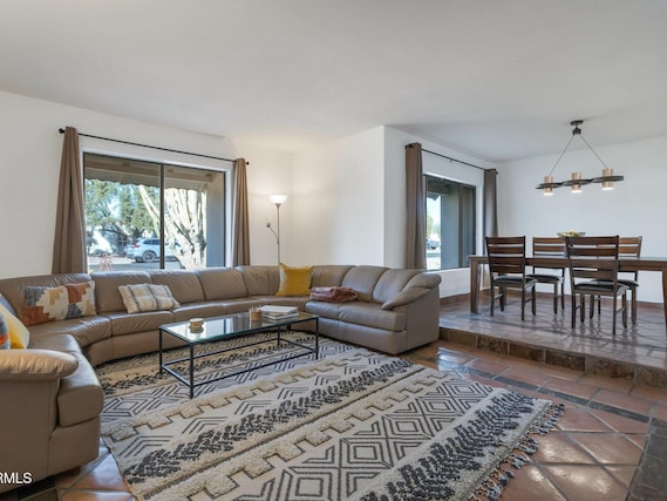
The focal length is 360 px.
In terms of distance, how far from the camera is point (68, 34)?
2.49 meters

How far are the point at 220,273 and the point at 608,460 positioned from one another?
402 cm

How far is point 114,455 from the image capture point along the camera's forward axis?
1.83m

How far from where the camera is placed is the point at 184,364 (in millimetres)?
3160

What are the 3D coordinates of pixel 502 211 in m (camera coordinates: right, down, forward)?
(3.22, -0.74, 6.99)

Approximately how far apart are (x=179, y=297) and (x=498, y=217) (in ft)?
19.2

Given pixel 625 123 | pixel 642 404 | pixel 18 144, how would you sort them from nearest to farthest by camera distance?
pixel 642 404, pixel 18 144, pixel 625 123

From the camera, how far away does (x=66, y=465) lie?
164 cm

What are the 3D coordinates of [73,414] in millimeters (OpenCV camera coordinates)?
(-1227, 773, 1663)

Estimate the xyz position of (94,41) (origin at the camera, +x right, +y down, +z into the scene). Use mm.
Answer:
(-1748, -1526, 2583)

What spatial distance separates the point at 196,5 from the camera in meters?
2.22

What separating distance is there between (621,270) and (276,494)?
4059 mm

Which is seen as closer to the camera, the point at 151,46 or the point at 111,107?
the point at 151,46

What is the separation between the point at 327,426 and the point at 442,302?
156 inches

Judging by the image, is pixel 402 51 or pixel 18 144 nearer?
pixel 402 51

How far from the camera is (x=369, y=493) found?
62.3 inches

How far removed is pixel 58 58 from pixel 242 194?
8.54ft

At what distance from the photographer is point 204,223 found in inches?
202

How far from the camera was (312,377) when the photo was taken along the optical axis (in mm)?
2910

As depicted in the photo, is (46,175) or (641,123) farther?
(641,123)

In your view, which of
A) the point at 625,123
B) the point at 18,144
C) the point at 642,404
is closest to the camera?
the point at 642,404

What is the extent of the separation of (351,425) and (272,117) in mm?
3486

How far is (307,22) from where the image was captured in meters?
2.44
